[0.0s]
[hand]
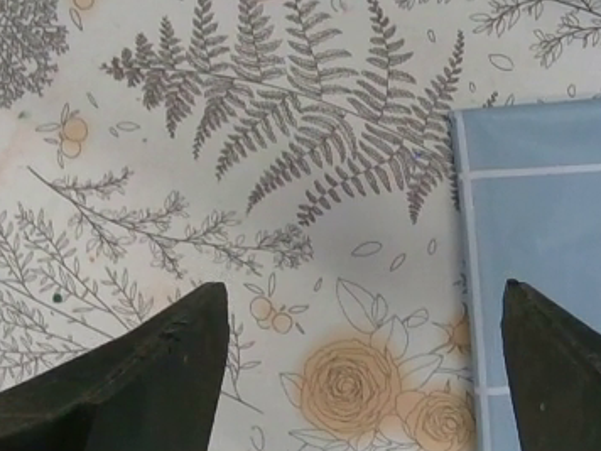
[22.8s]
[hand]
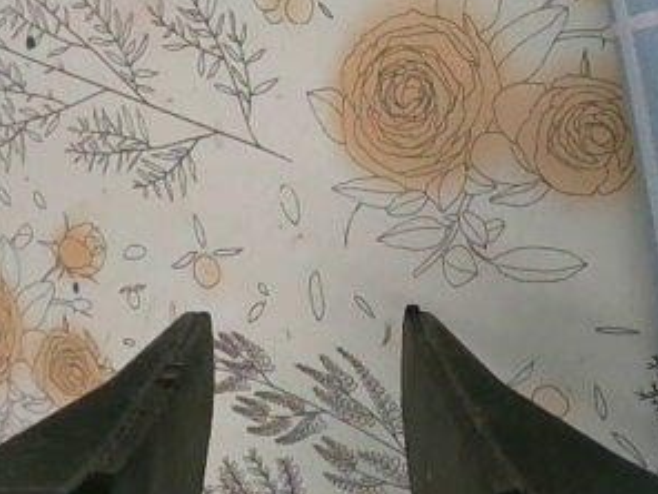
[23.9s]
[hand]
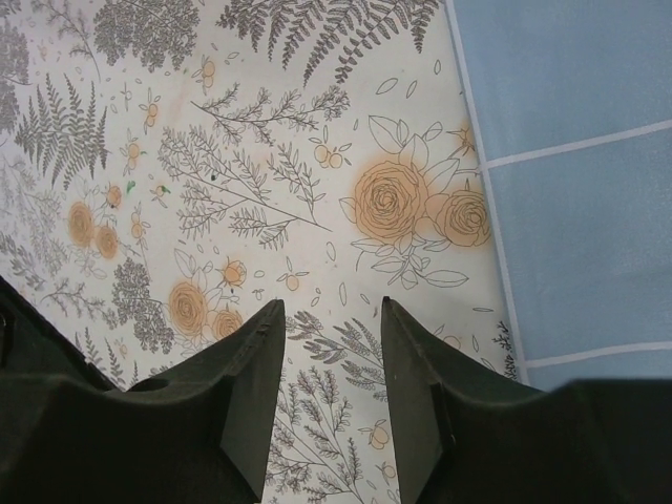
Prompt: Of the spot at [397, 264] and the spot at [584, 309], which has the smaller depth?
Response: the spot at [584, 309]

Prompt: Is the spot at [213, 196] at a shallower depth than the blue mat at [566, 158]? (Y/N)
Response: N

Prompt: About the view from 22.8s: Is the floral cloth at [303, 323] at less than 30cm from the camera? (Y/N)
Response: Y

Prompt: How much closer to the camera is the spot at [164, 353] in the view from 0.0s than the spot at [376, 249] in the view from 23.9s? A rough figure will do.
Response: 11cm

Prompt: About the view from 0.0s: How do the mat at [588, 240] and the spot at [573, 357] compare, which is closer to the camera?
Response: the spot at [573, 357]

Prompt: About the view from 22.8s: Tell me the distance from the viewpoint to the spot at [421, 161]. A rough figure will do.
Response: 21cm

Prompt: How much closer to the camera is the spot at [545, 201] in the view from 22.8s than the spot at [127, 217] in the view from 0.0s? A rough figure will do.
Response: 8cm

